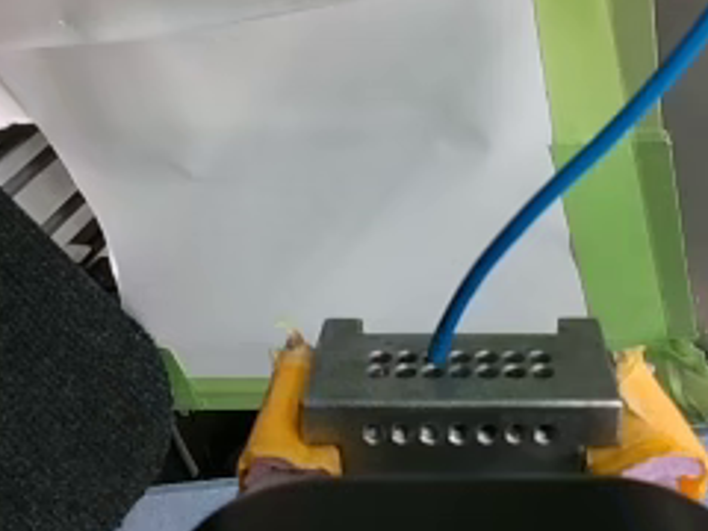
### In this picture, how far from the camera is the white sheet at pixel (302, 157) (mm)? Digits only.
385

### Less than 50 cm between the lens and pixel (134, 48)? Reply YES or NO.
YES

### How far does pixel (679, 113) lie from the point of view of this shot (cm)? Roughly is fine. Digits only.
30

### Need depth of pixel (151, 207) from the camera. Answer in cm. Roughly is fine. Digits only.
46

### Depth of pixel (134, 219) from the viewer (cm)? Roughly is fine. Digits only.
47

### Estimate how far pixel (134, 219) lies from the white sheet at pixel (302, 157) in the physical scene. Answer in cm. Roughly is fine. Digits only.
12

